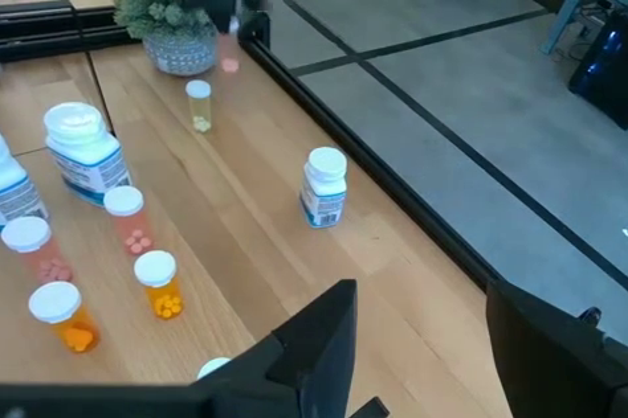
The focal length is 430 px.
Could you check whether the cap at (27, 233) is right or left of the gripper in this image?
left
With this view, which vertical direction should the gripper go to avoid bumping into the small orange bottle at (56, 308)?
up
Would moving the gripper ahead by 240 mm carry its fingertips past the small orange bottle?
yes
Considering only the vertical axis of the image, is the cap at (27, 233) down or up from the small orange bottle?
up
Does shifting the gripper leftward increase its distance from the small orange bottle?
no
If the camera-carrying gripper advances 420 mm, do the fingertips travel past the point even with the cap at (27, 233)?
yes
